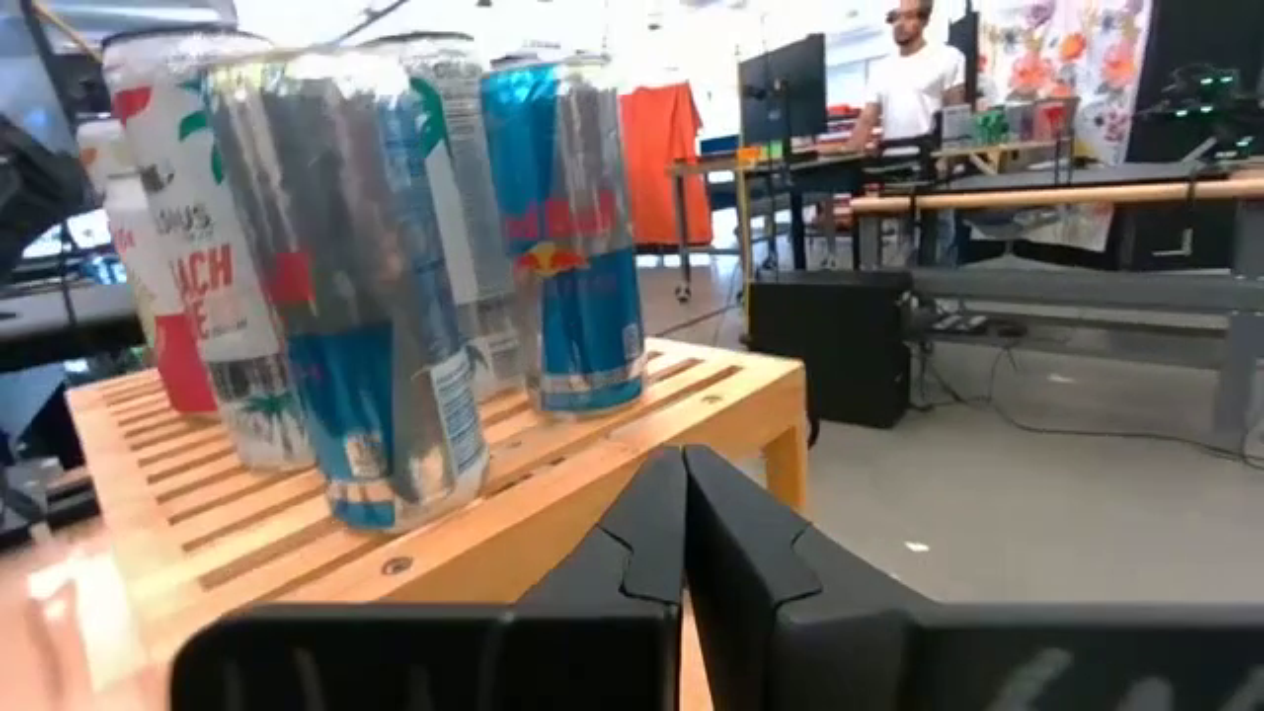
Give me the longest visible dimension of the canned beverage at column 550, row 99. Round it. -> ~13 centimetres
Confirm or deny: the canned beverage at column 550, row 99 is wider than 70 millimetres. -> no
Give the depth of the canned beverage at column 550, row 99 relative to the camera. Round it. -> ~23 centimetres
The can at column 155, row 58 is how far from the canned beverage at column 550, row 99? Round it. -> ~13 centimetres
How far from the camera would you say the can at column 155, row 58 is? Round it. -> ~20 centimetres
